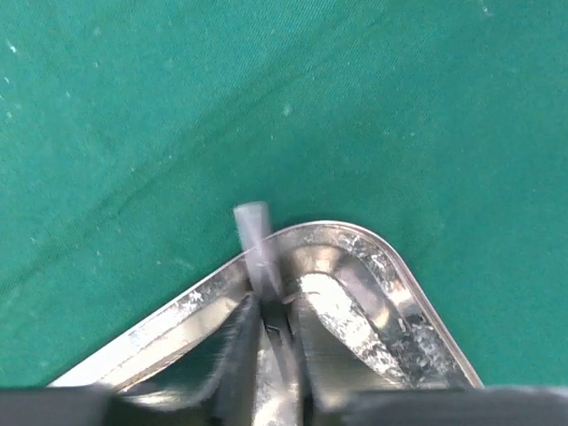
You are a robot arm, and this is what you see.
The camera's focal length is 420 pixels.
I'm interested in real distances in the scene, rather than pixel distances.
Q1. I'd like to know the distance between pixel 59,254 and pixel 4,126.
A1. approximately 4.3 cm

Q2. I'd like to know the distance between pixel 33,244 and pixel 281,325.
A2. approximately 8.7 cm

Q3. I'd like to know the distance between pixel 192,370 and pixel 549,243.
A3. approximately 13.9 cm

Q4. Looking at this photo, what's the depth of pixel 59,254?
A4. approximately 14.1 cm

Q5. Does pixel 192,370 or pixel 549,243 sit farther from the camera?
A5. pixel 549,243

